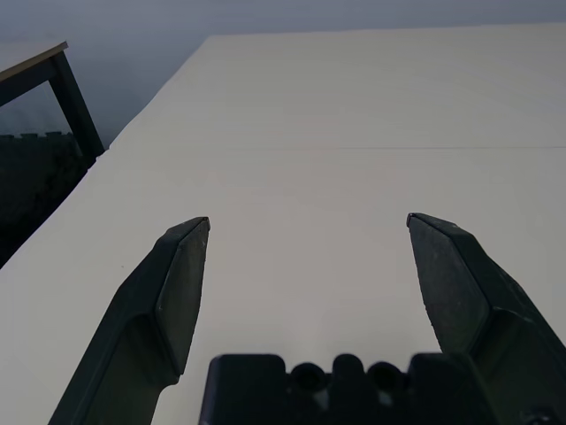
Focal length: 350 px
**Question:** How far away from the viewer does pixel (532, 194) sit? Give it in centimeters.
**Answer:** ~31.2 centimeters

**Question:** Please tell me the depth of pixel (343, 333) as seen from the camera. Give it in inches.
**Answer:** ~8.2 inches

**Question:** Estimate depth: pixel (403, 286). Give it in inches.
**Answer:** ~9.2 inches

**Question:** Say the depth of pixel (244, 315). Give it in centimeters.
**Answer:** ~22.1 centimeters

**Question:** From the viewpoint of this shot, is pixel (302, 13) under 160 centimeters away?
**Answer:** Yep

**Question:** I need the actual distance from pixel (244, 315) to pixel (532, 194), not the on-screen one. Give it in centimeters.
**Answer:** ~27.7 centimeters

